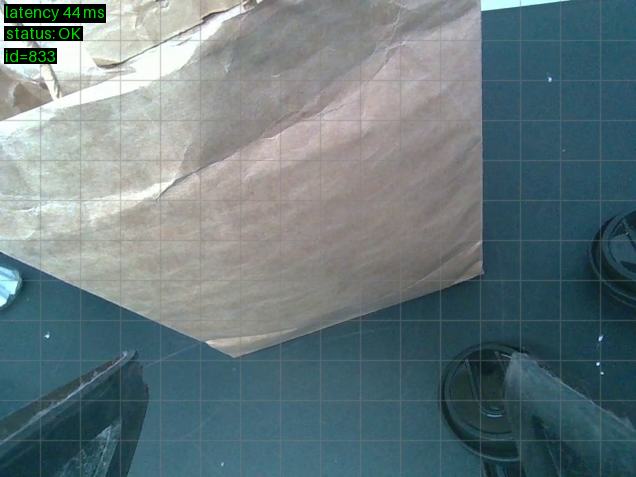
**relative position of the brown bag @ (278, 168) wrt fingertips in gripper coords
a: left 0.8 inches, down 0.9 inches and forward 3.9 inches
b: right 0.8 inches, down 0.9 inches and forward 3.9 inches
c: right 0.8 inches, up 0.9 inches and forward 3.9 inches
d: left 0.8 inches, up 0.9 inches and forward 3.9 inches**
d

